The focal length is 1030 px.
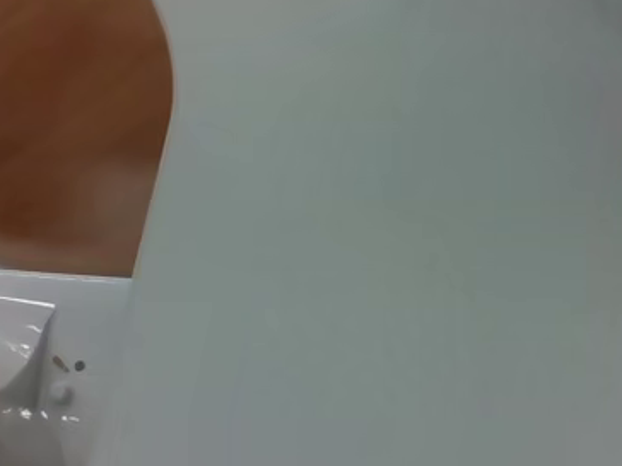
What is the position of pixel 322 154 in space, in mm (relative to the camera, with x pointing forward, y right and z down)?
(242, 3, -18)

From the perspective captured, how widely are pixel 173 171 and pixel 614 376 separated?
0.111 metres

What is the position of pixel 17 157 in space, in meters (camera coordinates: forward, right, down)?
(1.115, -0.305, -0.078)

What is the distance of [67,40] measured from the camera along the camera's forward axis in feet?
3.754

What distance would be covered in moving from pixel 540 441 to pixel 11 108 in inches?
39.45

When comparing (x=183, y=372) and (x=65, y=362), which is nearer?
(x=183, y=372)

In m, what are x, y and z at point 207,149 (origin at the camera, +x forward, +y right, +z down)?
(0.247, -0.024, -0.020)

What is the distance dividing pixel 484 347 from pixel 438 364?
0.035ft

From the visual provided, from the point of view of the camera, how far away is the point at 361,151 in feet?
0.790

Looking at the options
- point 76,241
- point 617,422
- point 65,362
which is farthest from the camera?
point 76,241

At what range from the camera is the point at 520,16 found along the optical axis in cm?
24.4

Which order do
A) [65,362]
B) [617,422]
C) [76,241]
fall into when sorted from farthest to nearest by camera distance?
1. [76,241]
2. [65,362]
3. [617,422]

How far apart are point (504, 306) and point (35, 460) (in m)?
0.471

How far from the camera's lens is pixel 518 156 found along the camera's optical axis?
0.234 metres

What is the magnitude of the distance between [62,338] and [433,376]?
0.461m

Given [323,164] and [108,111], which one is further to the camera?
[108,111]

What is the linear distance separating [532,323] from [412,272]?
0.095 feet

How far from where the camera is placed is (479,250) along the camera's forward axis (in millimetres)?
229

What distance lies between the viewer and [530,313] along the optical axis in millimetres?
223

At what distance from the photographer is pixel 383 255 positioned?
232 millimetres

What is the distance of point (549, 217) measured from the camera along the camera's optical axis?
22.9cm

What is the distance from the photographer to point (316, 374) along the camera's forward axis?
0.227m

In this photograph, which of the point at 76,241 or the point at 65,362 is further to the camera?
the point at 76,241
